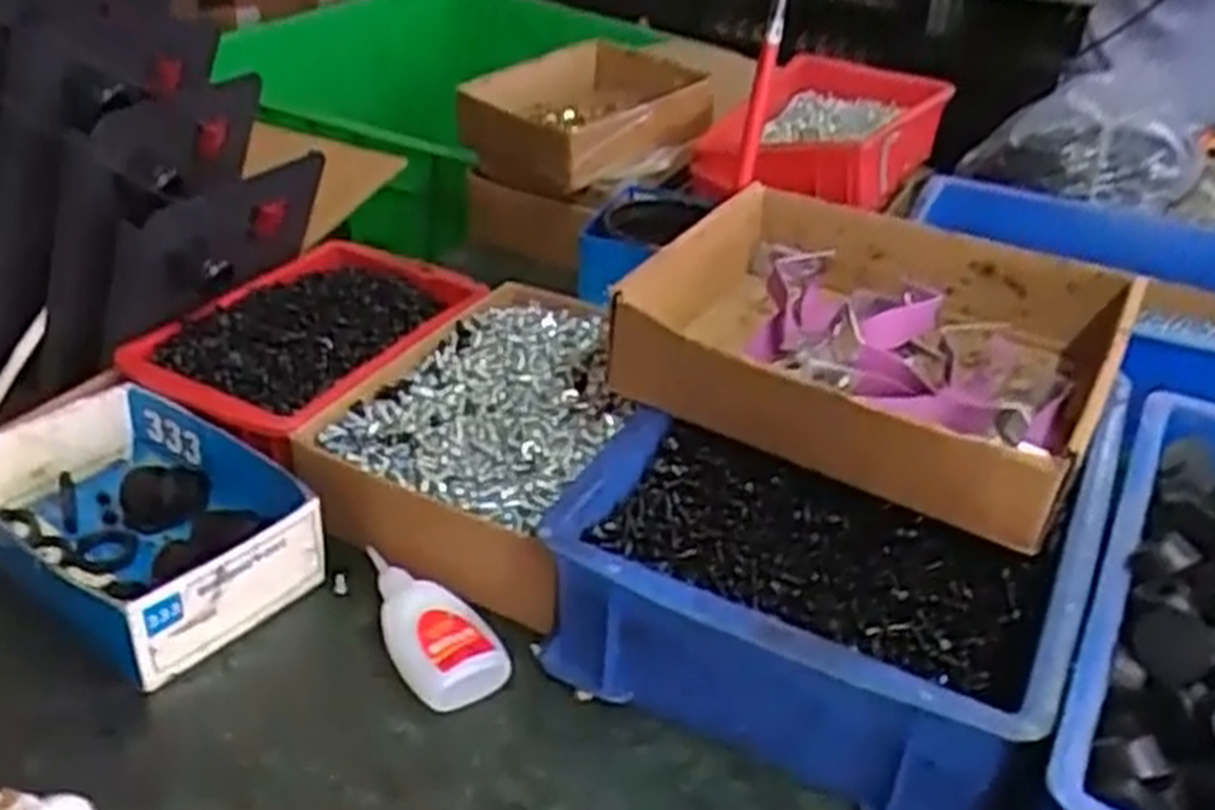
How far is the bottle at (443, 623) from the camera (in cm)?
49.5
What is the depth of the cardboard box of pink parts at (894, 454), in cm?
53.9
